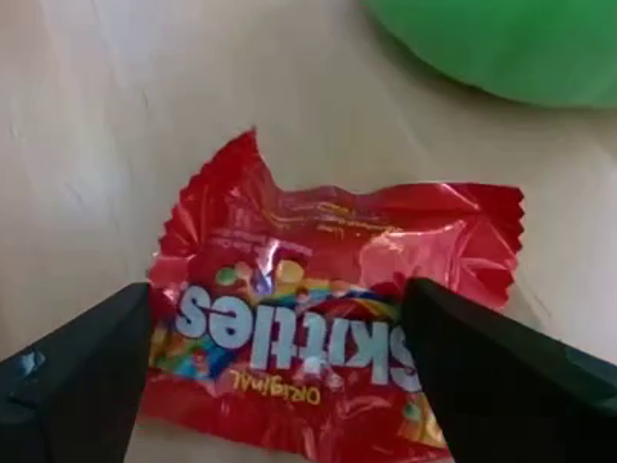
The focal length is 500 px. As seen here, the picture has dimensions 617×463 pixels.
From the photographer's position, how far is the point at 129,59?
152 mm

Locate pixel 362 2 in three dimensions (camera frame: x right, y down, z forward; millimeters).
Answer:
(17, -76, 166)

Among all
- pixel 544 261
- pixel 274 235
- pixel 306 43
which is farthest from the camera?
pixel 306 43

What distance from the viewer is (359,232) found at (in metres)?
0.107

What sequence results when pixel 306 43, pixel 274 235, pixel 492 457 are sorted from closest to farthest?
1. pixel 492 457
2. pixel 274 235
3. pixel 306 43

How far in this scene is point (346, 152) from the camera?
0.461 feet

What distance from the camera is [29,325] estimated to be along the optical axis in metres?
0.113

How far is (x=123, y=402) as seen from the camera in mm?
83

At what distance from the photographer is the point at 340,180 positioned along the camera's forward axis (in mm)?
136

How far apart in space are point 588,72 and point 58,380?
0.426 feet

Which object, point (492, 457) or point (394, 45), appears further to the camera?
point (394, 45)

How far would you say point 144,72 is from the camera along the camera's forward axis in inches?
5.88

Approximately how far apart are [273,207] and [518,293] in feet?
0.208

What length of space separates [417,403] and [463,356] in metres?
0.018

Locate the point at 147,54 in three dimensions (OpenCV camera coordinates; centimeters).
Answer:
(-5.1, -5.6, 15.3)

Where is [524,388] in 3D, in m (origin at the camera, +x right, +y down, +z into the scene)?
(0.030, 0.022, 0.074)

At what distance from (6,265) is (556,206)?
14.3 centimetres

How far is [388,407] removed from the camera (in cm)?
9.9

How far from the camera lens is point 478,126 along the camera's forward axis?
5.79 inches

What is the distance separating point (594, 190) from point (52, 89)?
0.157 m

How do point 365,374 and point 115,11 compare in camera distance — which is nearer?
point 365,374

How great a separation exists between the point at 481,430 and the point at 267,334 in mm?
40

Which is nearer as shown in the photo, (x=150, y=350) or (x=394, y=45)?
(x=150, y=350)
